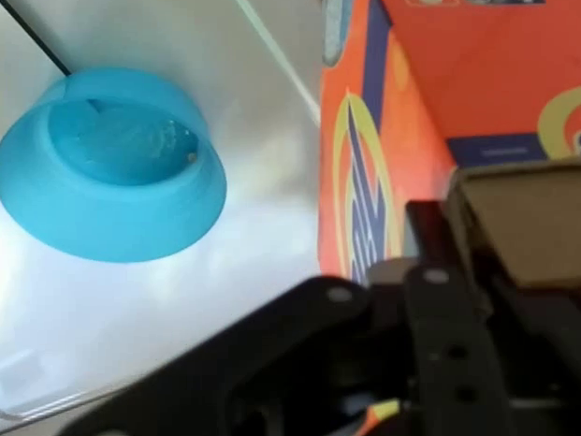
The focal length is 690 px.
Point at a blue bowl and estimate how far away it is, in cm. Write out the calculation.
Pixel: (110, 210)
Endpoints: (5, 209), (209, 132)
Size in the image = sqrt((209 - 5)^2 + (209 - 132)^2) = 218 px
Real size ≈ 12.2 cm
Depth = focal length * real size / size in the image = 690 * 12.2 / 218 = 38.6 cm
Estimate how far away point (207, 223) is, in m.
0.395
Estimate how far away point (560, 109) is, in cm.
16.5
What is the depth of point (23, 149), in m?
0.382
